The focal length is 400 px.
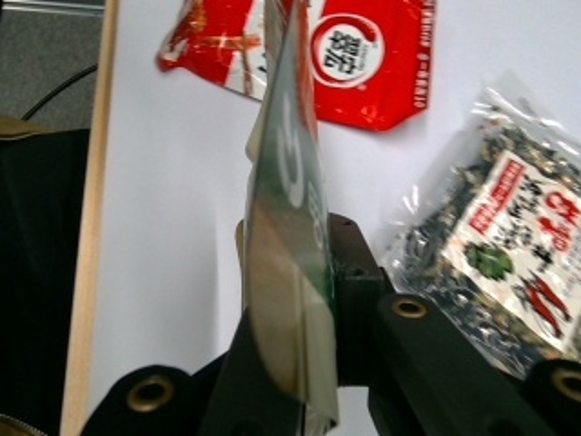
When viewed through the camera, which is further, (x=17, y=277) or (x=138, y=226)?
(x=17, y=277)

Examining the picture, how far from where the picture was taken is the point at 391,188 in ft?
0.973

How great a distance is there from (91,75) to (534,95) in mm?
1089

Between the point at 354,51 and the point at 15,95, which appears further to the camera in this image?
the point at 15,95

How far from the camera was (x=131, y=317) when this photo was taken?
0.231 meters

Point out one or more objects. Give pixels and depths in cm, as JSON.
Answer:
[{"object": "red packet", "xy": [353, 55], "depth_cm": 33.8}]

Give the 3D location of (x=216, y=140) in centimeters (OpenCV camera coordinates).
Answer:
(-5.4, -5.6, 28.7)

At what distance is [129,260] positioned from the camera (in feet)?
0.800

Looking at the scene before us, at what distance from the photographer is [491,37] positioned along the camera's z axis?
1.266 feet

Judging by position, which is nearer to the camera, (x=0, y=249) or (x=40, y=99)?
(x=0, y=249)

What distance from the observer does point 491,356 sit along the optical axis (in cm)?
24.6

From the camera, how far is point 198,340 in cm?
23.2

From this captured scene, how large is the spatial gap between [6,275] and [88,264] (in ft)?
0.373

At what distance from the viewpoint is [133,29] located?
0.314m

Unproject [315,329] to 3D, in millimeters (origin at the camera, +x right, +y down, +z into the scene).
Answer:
(4, 21, 73)

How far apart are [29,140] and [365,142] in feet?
1.023

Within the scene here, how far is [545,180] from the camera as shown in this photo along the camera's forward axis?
1.007 feet

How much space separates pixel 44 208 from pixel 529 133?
41.1 cm
